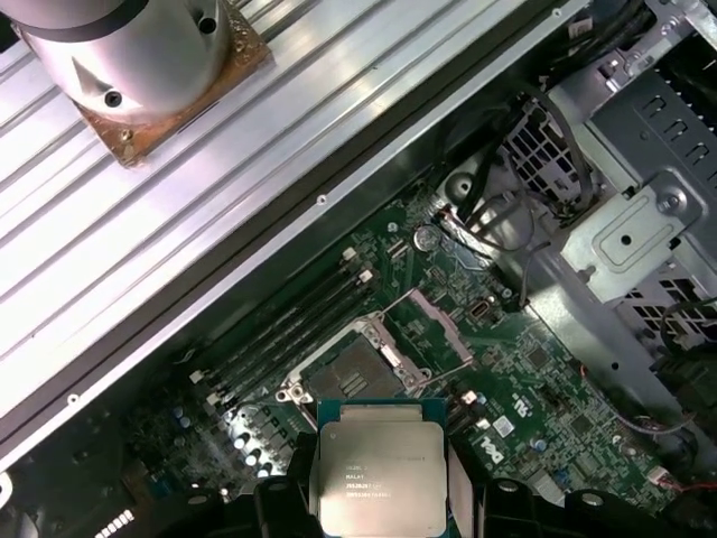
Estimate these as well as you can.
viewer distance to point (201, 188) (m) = 0.370
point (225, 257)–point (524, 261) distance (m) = 0.251
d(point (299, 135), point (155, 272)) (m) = 0.166
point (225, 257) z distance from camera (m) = 0.191
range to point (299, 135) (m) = 0.373
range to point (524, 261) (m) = 0.355
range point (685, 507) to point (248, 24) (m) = 0.502
